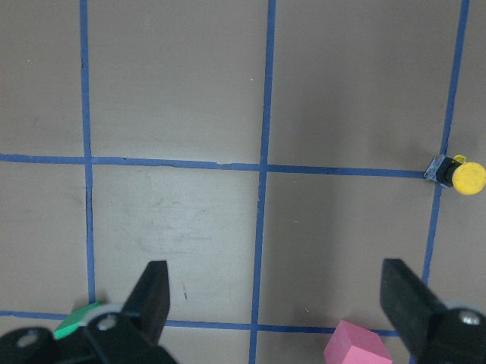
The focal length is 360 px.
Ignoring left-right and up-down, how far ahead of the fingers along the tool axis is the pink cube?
The pink cube: 10.2 inches.

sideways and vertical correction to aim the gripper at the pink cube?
Move the gripper 4.6 inches right and 9.0 inches down.

